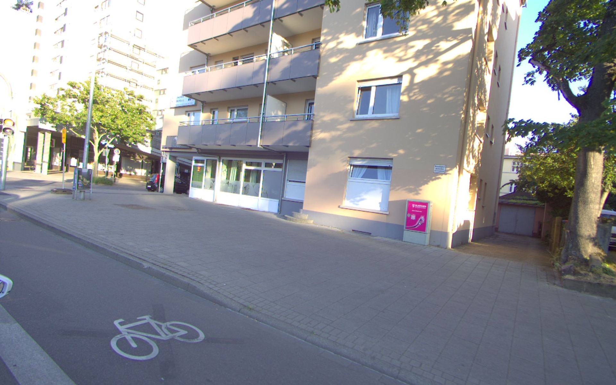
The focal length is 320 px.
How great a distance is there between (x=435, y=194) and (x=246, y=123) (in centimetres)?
1109

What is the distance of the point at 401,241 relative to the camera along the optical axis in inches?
404

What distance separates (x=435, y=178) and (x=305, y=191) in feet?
16.6

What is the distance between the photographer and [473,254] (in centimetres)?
921

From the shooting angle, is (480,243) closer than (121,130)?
Yes

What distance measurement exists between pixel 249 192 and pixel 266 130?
4222 mm

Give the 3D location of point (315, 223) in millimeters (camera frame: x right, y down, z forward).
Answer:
(232, 848, 12599)

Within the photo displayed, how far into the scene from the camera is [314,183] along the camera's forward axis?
1271 centimetres

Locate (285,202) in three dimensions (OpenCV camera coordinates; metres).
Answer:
(-1.15, 0.05, 15.39)

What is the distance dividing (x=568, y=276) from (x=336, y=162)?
765 centimetres

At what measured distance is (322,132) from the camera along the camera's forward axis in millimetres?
12568

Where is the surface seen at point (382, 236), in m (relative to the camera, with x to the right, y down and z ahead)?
(2.53, 1.18, 10.88)

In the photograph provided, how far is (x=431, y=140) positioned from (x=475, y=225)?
6052 mm

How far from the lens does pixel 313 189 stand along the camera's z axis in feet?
41.7

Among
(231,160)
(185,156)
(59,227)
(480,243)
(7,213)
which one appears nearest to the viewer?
(59,227)

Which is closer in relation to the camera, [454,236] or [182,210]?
[454,236]

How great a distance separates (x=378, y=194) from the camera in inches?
443

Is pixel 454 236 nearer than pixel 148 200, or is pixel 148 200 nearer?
pixel 454 236

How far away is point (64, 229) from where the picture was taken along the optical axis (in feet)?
23.3

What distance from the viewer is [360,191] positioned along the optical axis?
38.3 feet

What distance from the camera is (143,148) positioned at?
39032mm

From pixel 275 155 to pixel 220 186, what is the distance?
469 cm

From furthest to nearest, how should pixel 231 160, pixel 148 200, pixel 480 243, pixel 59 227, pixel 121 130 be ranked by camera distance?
pixel 121 130, pixel 231 160, pixel 148 200, pixel 480 243, pixel 59 227
